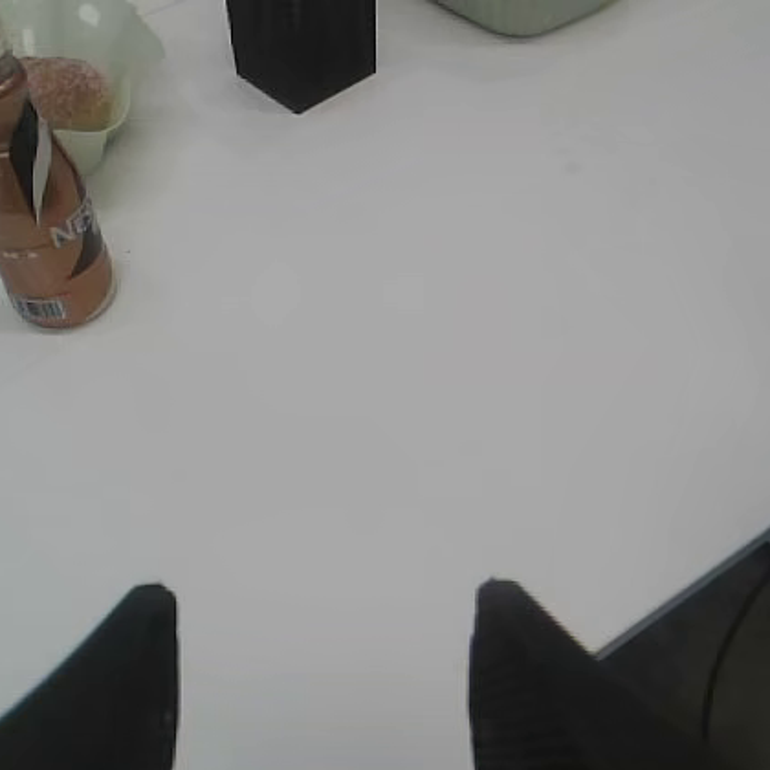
From the tips of the fingers, how far is it to the bottle at <33, 204>?
35.6 centimetres.
